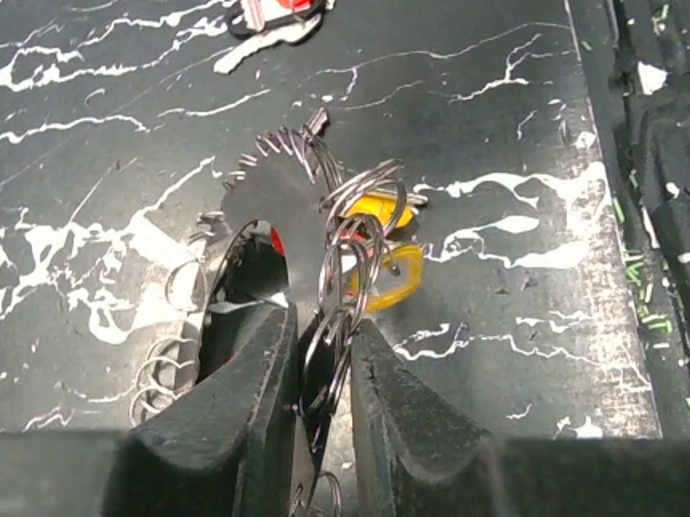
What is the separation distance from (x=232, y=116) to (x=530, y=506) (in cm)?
26.4

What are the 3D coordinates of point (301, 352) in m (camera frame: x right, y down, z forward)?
(-0.009, 0.020, 0.133)

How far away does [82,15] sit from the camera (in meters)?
0.31

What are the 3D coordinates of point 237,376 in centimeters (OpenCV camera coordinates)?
(-1.7, 1.9, 10.1)

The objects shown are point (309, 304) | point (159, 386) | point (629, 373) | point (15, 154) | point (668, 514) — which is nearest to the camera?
point (668, 514)

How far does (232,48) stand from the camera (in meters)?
0.29

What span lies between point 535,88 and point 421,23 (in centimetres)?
5.8

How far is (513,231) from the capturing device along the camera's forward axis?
23.8 centimetres

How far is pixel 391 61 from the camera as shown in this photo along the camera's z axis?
0.877 ft

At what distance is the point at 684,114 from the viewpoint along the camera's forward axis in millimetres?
239

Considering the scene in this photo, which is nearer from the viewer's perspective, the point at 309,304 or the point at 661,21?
the point at 309,304

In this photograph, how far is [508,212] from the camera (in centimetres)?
24.0

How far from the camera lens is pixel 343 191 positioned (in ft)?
0.52

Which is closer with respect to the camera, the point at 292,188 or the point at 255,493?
the point at 255,493

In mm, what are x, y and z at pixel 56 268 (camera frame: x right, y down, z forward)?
(-129, 4, 277)

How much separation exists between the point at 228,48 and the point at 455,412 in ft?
0.79

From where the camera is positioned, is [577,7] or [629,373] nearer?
[629,373]

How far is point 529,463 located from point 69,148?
30.1 centimetres

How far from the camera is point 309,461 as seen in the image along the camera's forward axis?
0.13 m

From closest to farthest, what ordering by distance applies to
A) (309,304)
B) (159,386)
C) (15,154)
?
(309,304) → (159,386) → (15,154)

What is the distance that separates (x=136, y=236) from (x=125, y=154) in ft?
0.14

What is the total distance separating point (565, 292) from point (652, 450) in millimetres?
205

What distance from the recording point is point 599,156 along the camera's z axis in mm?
239
